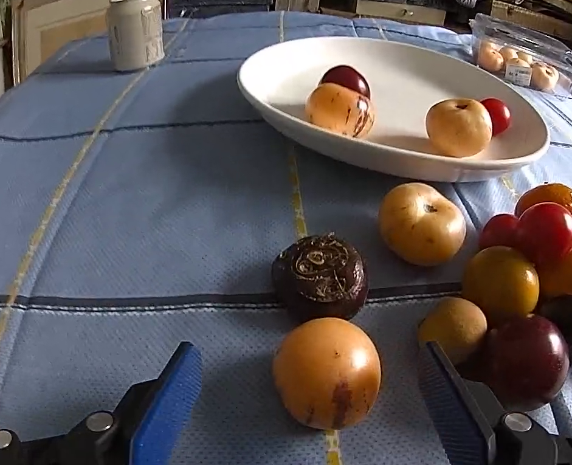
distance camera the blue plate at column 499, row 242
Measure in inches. not visible
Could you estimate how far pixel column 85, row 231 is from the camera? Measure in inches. 7.7 inches
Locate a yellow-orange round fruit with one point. column 327, row 372
